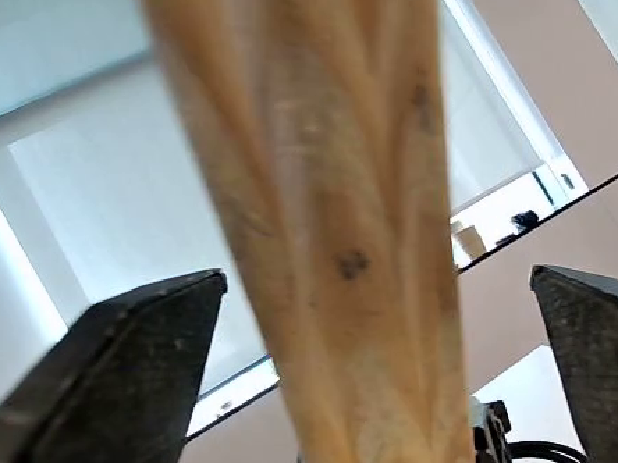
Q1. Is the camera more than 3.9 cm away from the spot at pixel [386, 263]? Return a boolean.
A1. true

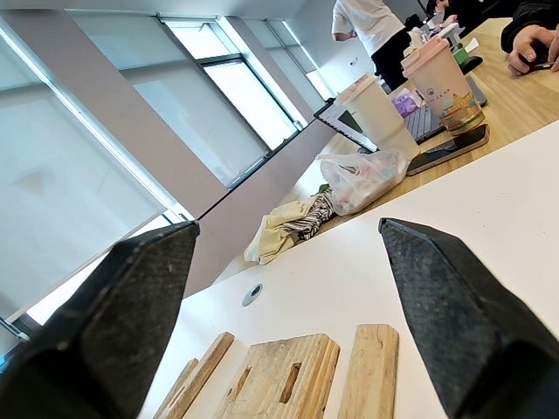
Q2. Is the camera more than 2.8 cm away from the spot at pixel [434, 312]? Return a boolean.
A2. true

